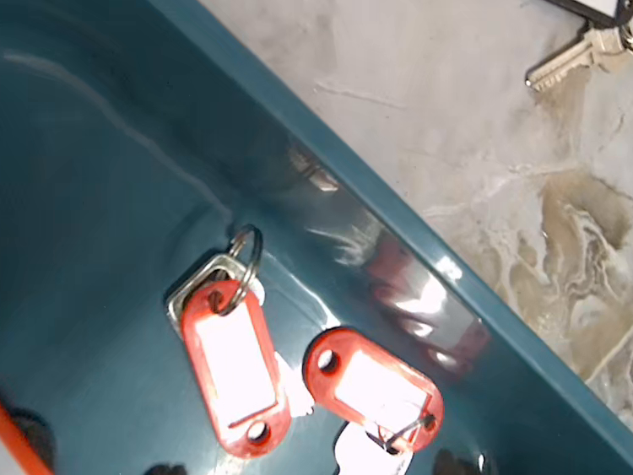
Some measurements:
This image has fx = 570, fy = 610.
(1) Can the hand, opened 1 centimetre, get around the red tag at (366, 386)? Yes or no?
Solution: no
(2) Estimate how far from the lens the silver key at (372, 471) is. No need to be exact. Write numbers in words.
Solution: seventeen centimetres
